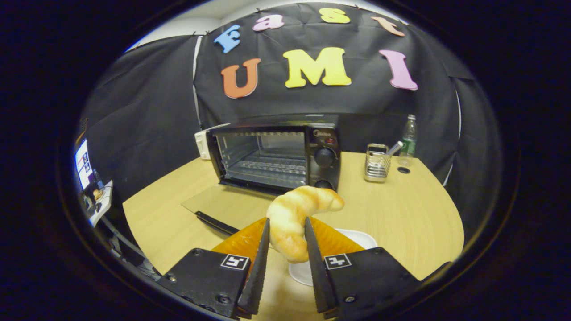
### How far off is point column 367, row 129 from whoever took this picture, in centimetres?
65 centimetres

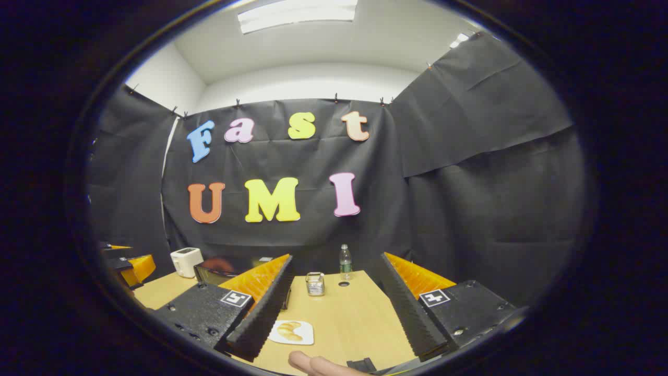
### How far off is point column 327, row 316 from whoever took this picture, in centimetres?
45 centimetres

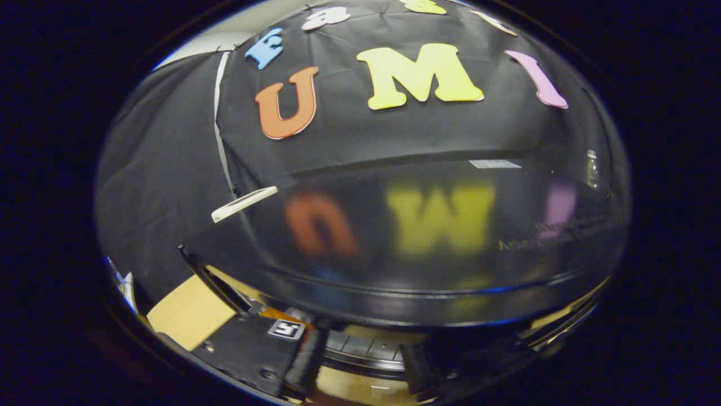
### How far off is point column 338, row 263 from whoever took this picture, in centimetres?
7 centimetres

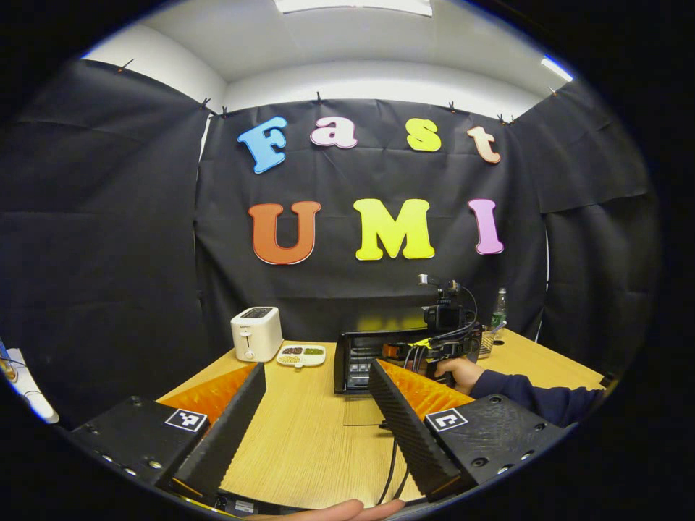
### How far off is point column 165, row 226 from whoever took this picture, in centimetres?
72 centimetres

